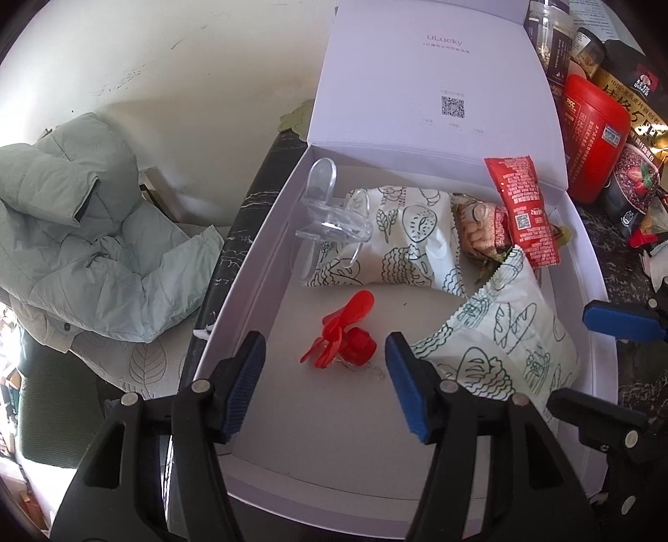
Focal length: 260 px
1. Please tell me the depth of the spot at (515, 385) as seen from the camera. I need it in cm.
That's 8.0 cm.
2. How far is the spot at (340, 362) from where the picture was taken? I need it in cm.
That's 14.6 cm.
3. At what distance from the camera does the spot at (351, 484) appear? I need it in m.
It's about 0.105 m away.
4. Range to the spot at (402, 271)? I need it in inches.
Approximately 6.0 in.
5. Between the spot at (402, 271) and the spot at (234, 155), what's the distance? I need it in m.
It comes to 0.497 m.
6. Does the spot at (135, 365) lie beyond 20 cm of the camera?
Yes
